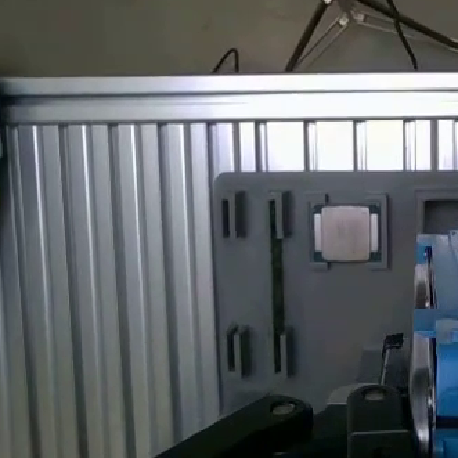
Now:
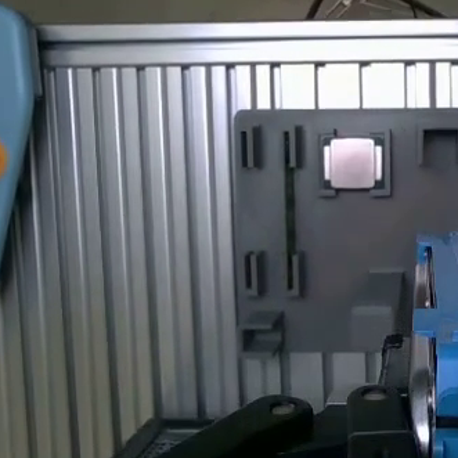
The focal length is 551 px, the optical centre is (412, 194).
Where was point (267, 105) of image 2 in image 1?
[252, 167]
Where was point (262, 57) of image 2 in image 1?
[245, 113]
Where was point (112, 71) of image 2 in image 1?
[81, 128]
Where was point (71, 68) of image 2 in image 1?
[35, 125]
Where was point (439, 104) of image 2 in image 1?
[441, 166]
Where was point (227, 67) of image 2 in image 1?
[208, 124]
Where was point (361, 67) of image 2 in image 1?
[356, 124]
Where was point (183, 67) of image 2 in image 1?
[159, 124]
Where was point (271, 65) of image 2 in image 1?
[256, 122]
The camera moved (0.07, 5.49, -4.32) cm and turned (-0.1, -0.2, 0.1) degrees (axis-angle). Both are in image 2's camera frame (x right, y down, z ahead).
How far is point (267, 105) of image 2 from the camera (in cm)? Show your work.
In image 1: (252, 167)
Lens distortion: small
Corrected for the turn = (252, 167) rotated by (0.1, 0.2, -0.1) degrees = (254, 166)
Parallax in y = 166 - 105 = 61 px
Pixels from centre = 166 - 194 = -28 px
Depth = (focal length * move down - pixels from centre * move ahead) / parallax = (551 * 5.49 - (-28) * (-4.32)) / 61 = (3024.99 - 120.96) / 61 = 2904.03 / 61 = 47.6 cm
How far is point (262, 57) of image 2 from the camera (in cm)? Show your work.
In image 1: (245, 113)
Lens distortion: small
Corrected for the turn = (245, 113) rotated by (0.1, 0.2, -0.1) degrees = (247, 112)
Parallax in y = 112 - 57 = 55 px
Pixels from centre = 112 - 194 = -82 px
Depth = (focal length * move down - pixels from centre * move ahead) / parallax = (551 * 5.49 - (-82) * (-4.32)) / 55 = (3024.99 - 354.24) / 55 = 2670.75 / 55 = 48.6 cm
